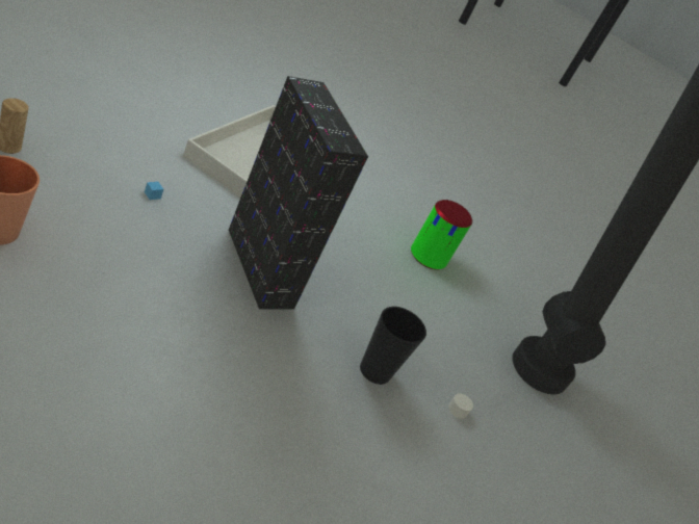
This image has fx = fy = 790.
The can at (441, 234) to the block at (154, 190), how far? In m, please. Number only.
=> 0.48
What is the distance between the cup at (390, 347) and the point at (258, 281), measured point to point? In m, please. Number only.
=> 0.23
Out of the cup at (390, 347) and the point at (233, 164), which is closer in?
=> cup at (390, 347)
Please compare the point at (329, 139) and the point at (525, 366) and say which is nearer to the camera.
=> point at (329, 139)
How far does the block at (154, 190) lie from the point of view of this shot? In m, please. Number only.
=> 1.26
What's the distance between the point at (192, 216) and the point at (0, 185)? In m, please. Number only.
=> 0.29
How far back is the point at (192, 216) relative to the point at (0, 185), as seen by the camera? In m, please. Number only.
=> 0.19
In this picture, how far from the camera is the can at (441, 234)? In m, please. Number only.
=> 1.38
